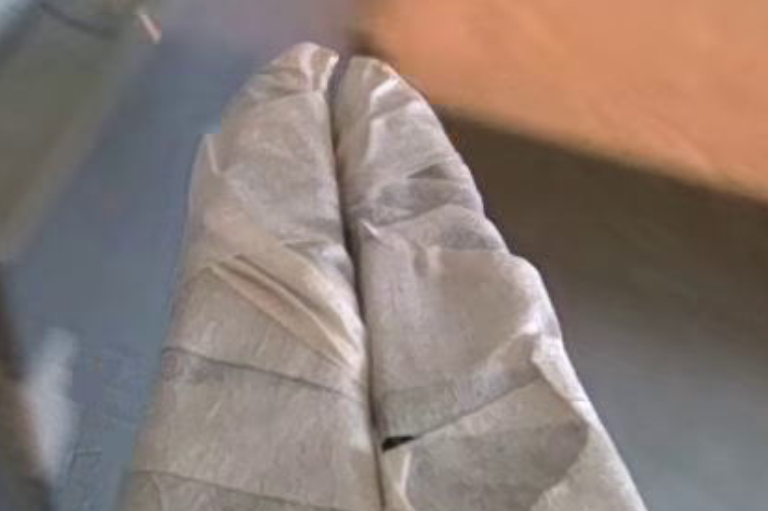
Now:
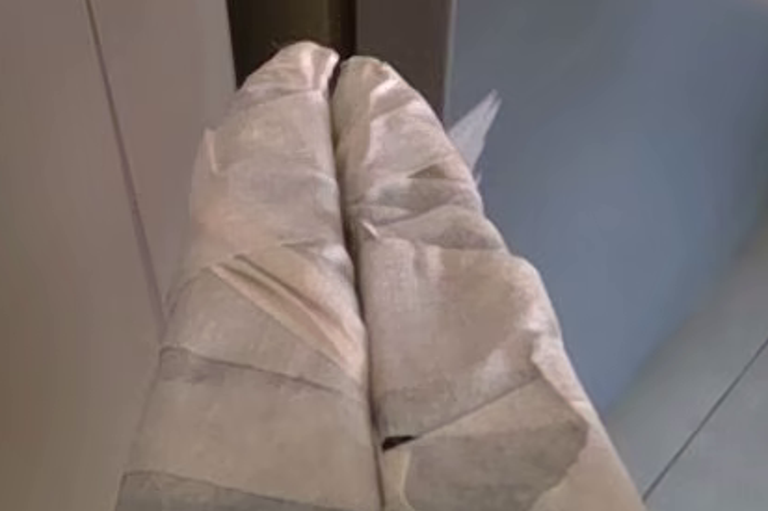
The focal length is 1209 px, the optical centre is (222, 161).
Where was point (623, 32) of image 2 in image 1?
[163, 218]
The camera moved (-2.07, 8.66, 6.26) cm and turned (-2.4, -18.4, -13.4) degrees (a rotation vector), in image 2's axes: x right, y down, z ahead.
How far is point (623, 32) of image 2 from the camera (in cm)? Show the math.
In image 1: (163, 218)
Lens distortion: small
Corrected for the turn = (163, 218) rotated by (2.4, 18.4, 13.4) degrees = (550, 199)
Parallax in y = 199 - 32 = 167 px
Pixels from centre = 199 - 161 = 38 px
Depth = (focal length * move down - pixels from centre * move ahead) / parallax = (1209 * 8.66 - 38 * 6.26) / 167 = (10469.94 - 237.88) / 167 = 10232.06 / 167 = 61.3 cm
